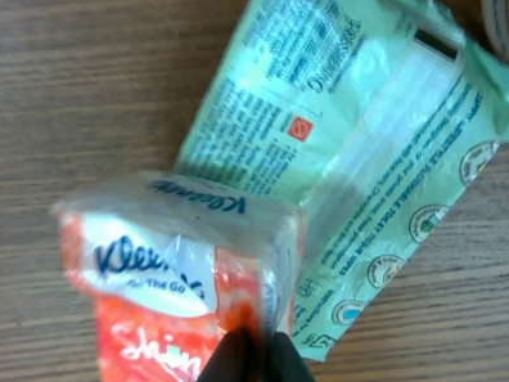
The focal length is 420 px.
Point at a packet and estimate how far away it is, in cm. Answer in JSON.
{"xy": [361, 111], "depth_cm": 9.9}
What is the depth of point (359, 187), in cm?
10.6
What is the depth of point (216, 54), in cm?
12.4
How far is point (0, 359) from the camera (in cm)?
17.3
